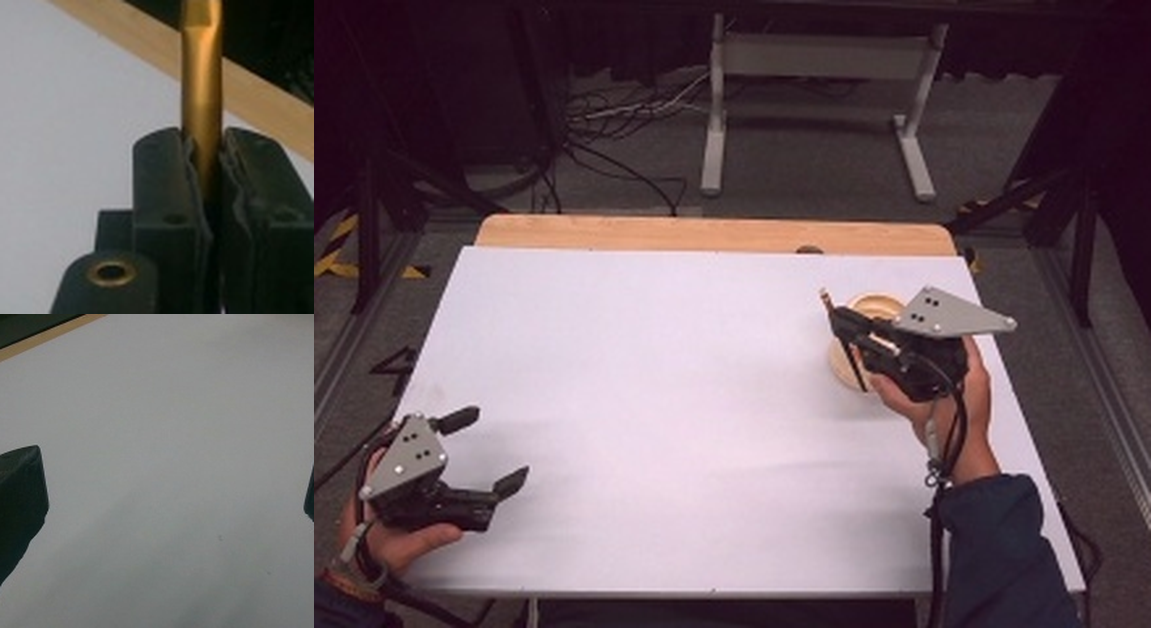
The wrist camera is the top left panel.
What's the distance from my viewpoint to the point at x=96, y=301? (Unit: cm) Roughly 6.5 cm from the viewpoint.
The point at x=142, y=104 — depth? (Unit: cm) The point at x=142, y=104 sits about 46.3 cm away.
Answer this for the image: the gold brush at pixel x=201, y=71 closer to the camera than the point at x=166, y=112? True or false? true
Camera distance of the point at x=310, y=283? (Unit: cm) Its depth is about 7.4 cm.
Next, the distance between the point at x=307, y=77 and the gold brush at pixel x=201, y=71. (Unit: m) My estimate is 1.883 m.
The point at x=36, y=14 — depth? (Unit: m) Its depth is about 0.552 m.
